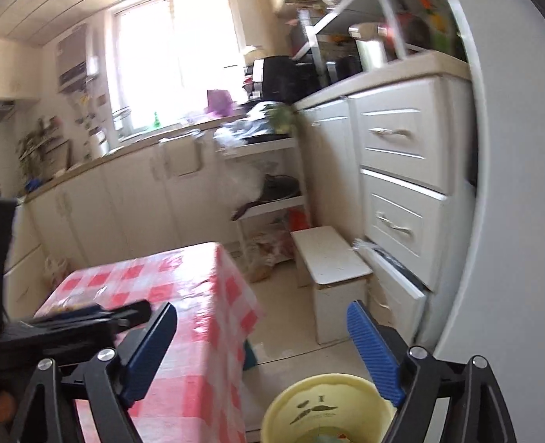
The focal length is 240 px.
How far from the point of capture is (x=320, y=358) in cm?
65.9

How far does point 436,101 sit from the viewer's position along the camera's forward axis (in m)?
0.307

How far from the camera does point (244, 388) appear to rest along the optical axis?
1.932 ft

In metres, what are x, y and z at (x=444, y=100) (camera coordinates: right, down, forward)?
(0.299, -0.217, 0.298)

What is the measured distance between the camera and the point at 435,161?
14.13 inches

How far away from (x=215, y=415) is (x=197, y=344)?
3.77 inches

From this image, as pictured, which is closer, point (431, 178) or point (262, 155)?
point (431, 178)

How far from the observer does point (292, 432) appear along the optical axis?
14.46 inches

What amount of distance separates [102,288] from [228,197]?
0.711 m

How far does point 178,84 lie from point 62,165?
112.7 cm

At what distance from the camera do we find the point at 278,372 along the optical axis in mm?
634

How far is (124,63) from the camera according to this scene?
1396 millimetres

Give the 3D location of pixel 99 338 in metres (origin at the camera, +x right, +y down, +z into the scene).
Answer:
(-0.095, 0.062, 0.095)

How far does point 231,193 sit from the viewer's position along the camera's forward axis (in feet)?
3.435

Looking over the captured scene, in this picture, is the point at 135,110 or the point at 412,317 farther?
the point at 135,110

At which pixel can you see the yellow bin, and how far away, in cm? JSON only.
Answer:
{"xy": [282, 422], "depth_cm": 33.3}

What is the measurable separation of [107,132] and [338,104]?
1.707 m

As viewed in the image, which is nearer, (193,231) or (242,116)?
(242,116)
